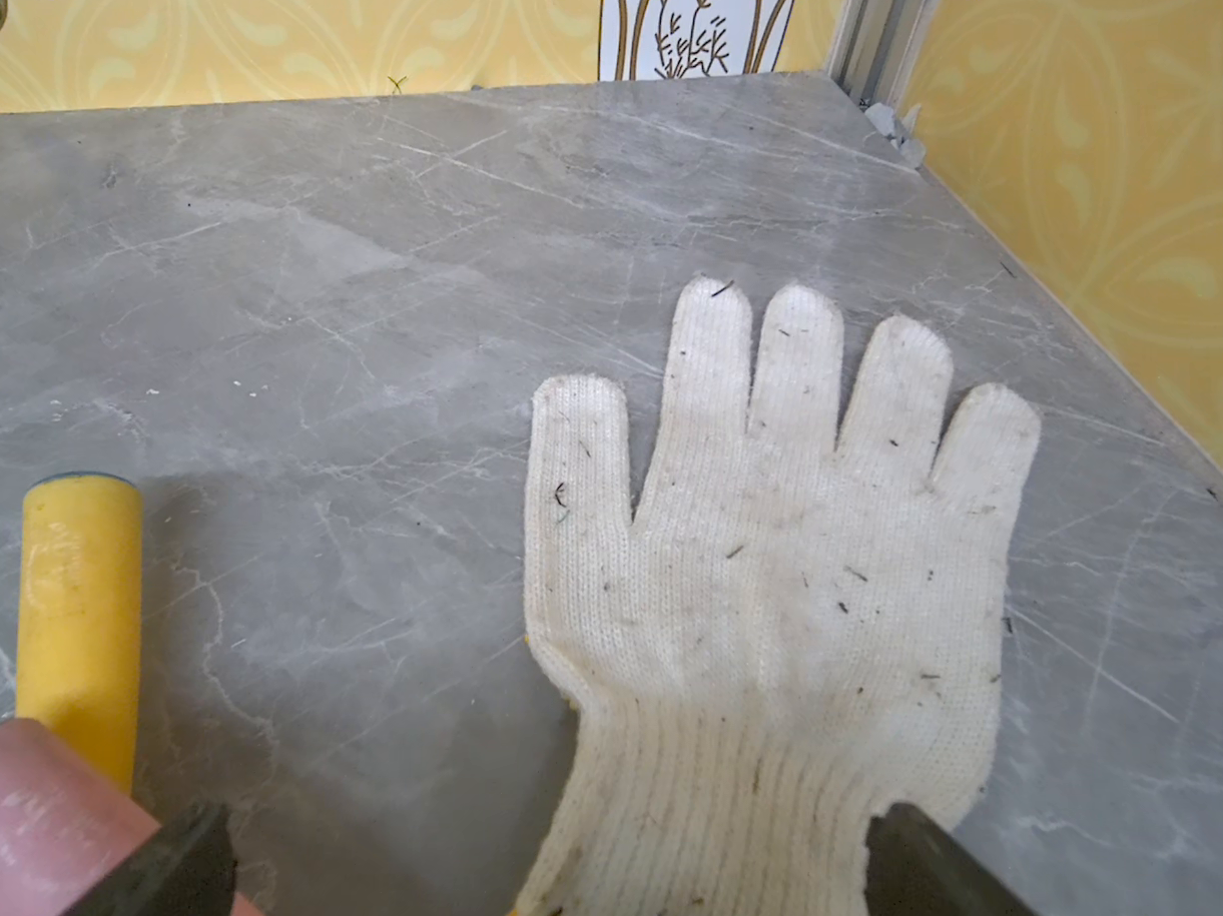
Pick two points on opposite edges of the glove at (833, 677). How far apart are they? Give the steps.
Physical size ≈ 11.9 cm
Edges: (526, 635), (1000, 701)
Apparent size = √((1000 − 526)² + (701 − 635)²) = 479 px
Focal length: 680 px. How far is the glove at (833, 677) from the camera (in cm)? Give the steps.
Depth = focal length × physical size ÷ apparent size = 680 × 11.9 ÷ 479 = 16.9 cm
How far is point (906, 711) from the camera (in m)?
0.165
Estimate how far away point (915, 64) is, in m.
0.418
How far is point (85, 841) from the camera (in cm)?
11.5
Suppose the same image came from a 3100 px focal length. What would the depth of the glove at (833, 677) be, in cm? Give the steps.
Depth = focal length × physical size ÷ apparent size = 3100 × 11.9 ÷ 479 = 77.0 cm
